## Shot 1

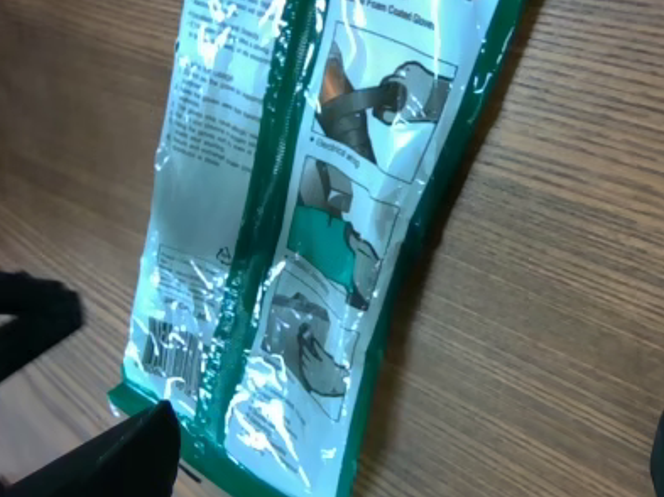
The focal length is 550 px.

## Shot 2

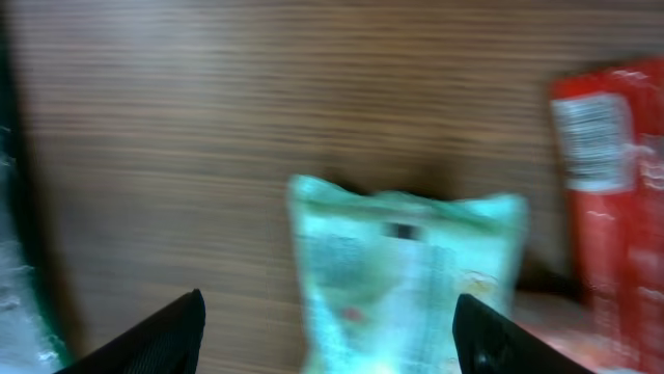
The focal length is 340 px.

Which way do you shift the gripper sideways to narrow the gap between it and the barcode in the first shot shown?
left
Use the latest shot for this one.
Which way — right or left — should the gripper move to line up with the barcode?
right
